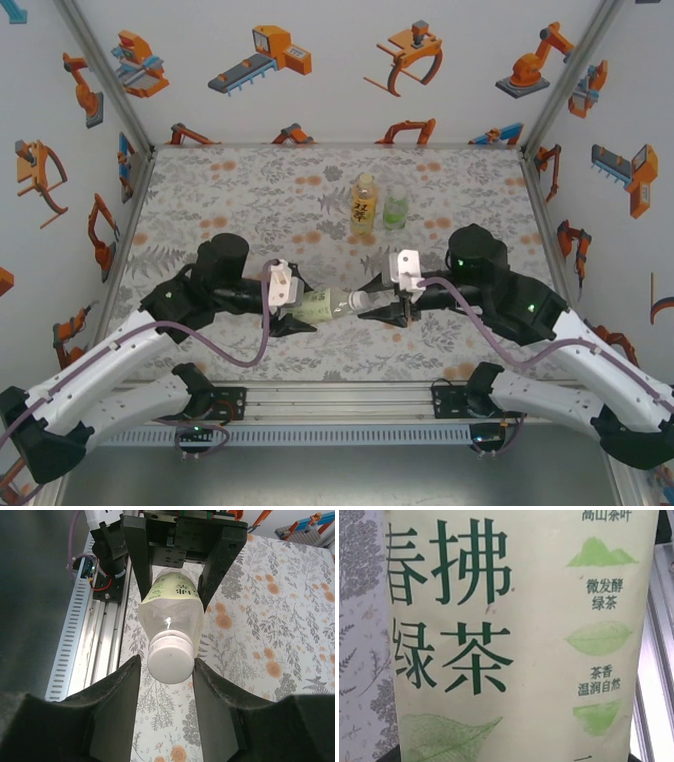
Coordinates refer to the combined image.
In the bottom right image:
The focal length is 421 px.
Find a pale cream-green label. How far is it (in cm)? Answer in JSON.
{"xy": [514, 702], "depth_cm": 7.8}
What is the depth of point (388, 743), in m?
0.396
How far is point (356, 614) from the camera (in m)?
0.451
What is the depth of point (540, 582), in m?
0.071
